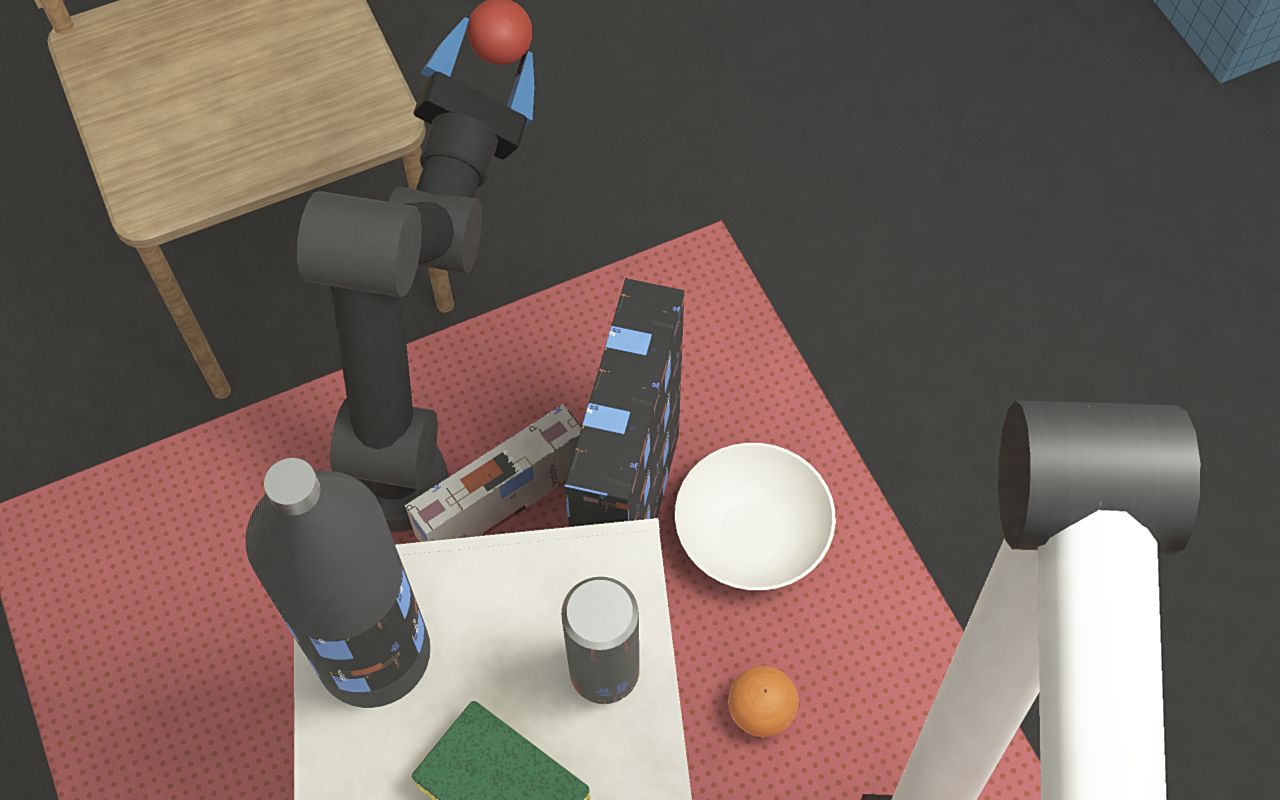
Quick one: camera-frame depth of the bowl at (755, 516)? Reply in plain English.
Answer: Approximately 1.55 meters.
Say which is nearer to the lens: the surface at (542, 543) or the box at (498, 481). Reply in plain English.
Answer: The surface at (542, 543) is the nearer one.
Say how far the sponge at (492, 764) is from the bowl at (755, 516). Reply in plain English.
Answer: They're about 0.51 meters apart.
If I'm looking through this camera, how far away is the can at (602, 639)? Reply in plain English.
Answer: 1.05 meters.
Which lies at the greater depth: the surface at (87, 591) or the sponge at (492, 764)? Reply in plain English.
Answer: Probably the surface at (87, 591).
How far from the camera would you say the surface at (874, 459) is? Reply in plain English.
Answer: 2.40 meters from the camera.
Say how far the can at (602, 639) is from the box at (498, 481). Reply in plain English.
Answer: Around 0.45 meters, point to point.
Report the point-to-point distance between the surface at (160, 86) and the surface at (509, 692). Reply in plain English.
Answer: I get 1.32 meters.
